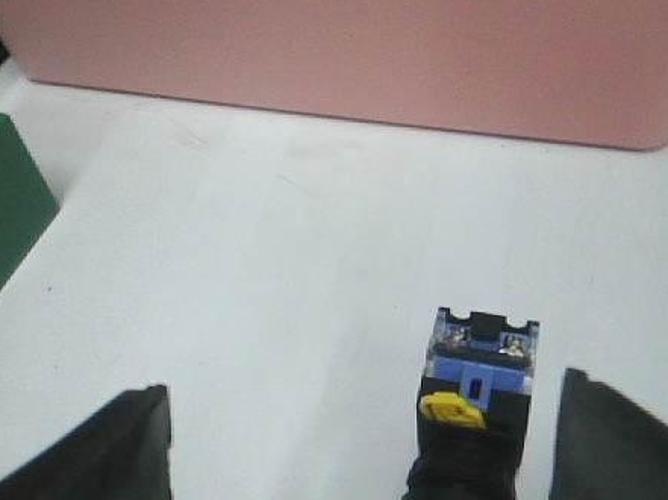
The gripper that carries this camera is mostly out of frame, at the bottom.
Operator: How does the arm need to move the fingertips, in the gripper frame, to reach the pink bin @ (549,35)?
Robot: 0.071 m to the right / 0.054 m up / 0.179 m forward
